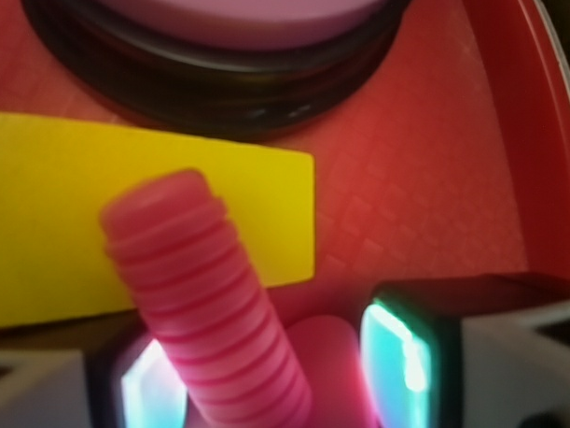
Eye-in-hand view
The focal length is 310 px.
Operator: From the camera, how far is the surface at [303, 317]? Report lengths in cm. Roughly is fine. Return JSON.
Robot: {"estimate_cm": 8}
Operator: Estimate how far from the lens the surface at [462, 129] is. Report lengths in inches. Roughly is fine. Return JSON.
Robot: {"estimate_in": 4}
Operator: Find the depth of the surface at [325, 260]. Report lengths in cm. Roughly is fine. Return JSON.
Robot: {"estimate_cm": 8}
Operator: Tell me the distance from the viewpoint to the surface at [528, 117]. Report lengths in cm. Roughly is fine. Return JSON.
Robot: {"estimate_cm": 9}
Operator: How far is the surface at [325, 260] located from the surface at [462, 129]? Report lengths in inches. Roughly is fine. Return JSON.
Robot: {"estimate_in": 2}
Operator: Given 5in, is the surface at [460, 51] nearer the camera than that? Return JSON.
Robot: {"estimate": true}
